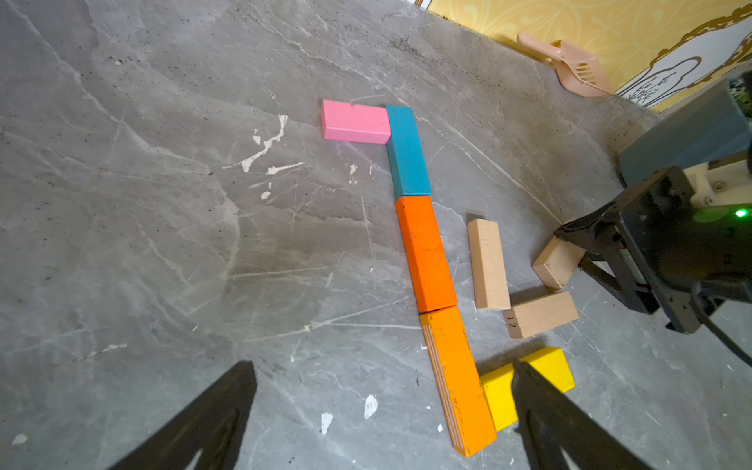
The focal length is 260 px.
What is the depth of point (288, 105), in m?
0.228
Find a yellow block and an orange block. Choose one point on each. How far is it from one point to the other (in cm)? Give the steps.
Yellow block: pixel (546, 359), depth ≈ 21.7 cm
Orange block: pixel (471, 426), depth ≈ 17.8 cm
Gap in the image plane ≈ 8.0 cm
Depth gap = 21.7 - 17.8 = 3.9 cm
Straight-line distance = sqrt(gap in the image plane^2 + depth gap^2) = sqrt(8.0^2 + 3.9^2) = 8.9 cm
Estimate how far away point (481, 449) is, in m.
0.175
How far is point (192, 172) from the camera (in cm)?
18.3
